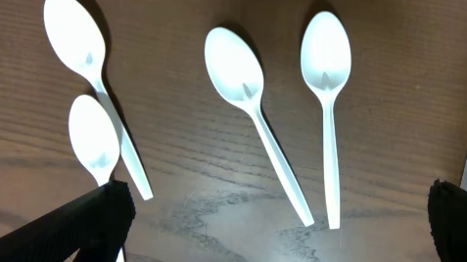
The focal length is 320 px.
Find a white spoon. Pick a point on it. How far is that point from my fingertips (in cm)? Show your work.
Where the fingertips would meet: pixel (273, 199), depth ≈ 9.5 cm
White spoon: pixel (92, 130), depth ≈ 23.7 cm
Ahead = object depth - fingertip depth = 23.7 - 9.5 = 14.2 cm
Right of the fingertips ≈ -13.7 cm
Down from the fingertips ≈ -0.1 cm
Distance = √(ahead² + right² + down²) = √(14.2² + (-13.7)² + (-0.1)²) = 19.7 cm
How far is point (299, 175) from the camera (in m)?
0.25
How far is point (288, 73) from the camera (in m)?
0.25
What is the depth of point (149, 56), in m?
0.24
